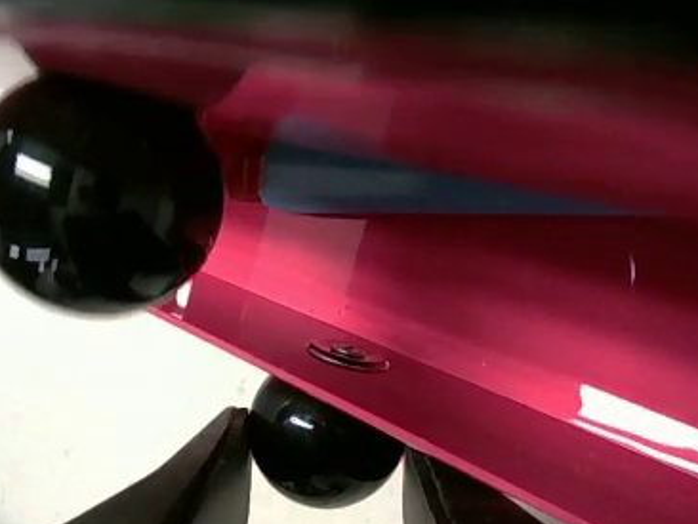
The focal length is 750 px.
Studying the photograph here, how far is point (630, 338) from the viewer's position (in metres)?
0.144

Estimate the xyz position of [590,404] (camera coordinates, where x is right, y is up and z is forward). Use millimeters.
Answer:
(48, -28, 145)

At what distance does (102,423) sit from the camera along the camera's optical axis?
1.156 feet

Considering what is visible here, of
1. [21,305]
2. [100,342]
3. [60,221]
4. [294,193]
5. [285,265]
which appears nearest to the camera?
[60,221]

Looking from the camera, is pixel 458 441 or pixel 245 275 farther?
pixel 245 275

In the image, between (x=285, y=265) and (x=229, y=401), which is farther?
(x=229, y=401)

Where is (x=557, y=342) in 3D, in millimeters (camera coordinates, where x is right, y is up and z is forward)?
(43, -16, 152)

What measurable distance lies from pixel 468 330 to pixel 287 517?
146mm

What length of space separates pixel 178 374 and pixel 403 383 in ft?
0.647

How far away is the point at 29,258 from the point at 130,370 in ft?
0.885

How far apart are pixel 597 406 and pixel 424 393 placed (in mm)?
36

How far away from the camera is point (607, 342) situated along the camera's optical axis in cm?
14.7

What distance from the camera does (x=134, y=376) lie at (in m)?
0.339

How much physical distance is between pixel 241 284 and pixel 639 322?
3.85 inches

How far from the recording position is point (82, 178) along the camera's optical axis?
82mm

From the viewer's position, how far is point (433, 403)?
0.134m

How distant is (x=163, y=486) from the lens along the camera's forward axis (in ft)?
0.328

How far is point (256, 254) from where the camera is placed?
0.193 m

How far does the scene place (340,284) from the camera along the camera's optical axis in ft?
0.585

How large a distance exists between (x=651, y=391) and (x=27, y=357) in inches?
13.78

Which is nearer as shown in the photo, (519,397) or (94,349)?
(519,397)

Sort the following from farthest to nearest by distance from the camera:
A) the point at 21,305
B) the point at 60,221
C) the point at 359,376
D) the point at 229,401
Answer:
the point at 21,305, the point at 229,401, the point at 359,376, the point at 60,221

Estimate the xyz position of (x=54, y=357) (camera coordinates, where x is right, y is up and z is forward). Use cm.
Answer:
(-15.2, -4.9, 38.4)
